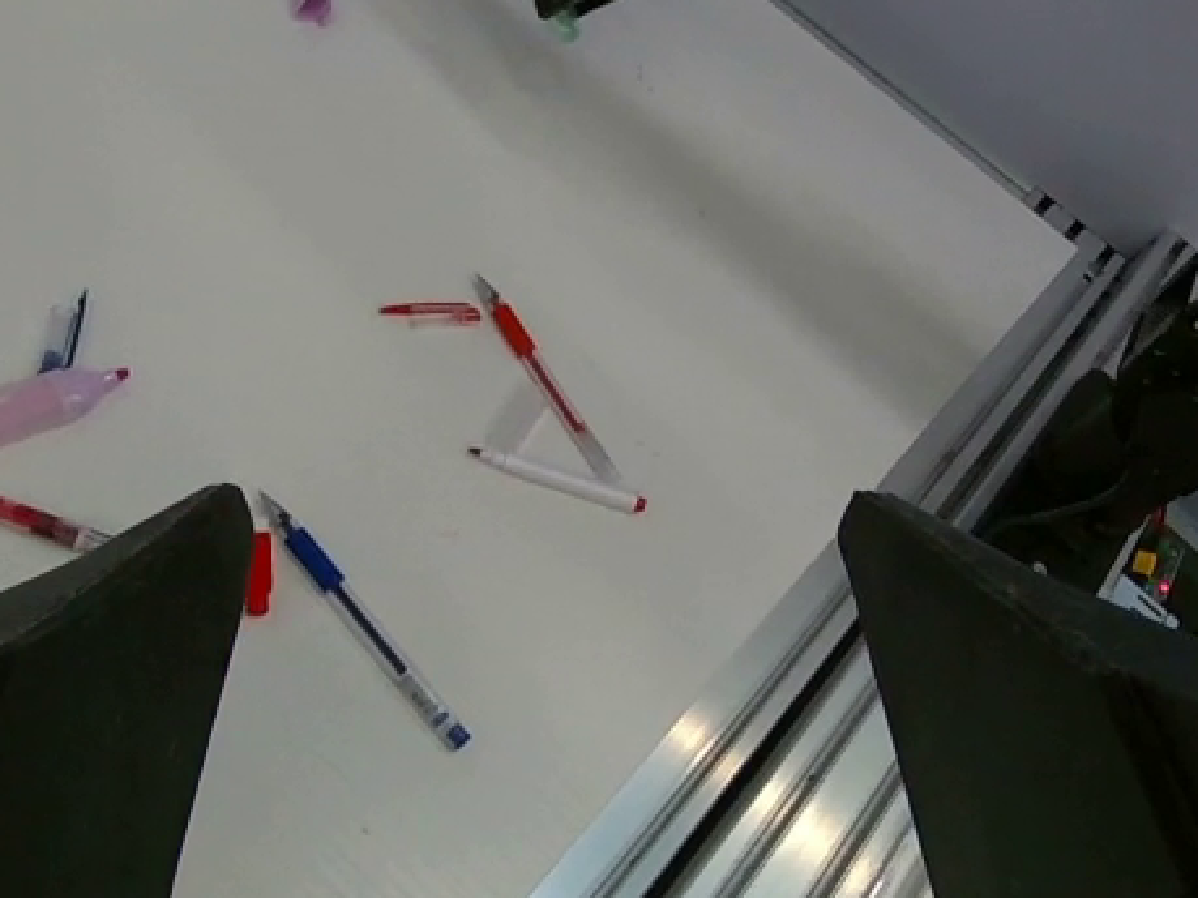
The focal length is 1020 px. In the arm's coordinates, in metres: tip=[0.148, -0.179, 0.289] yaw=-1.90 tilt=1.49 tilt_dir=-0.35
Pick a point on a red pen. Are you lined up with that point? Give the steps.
Red pen: at (520, 343)
Where the gripper would land if lowered straight down: (329, 872)
Offset right in the image: about 0.062 m
Offset up in the image: about 0.253 m
Image right, in the arm's axes = (cos(yaw), sin(yaw)) = (cos(-1.90), sin(-1.90)) = (-0.323, -0.946)
Image up, in the arm's axes = (-sin(yaw), cos(yaw)) = (0.946, -0.323)
Move = offset right * image right + offset up * image up = 0.062 * (-0.323, -0.946) + 0.253 * (0.946, -0.323) = (0.219, -0.140) m
New position = tip + move = (0.148, -0.179) + (0.219, -0.140) = (0.367, -0.319) m
Distance to move = sqrt(0.219^2 + (-0.140)^2) = 0.260 m
Lined up (within 0.02 m)? 0.260 >= 0.02, so no
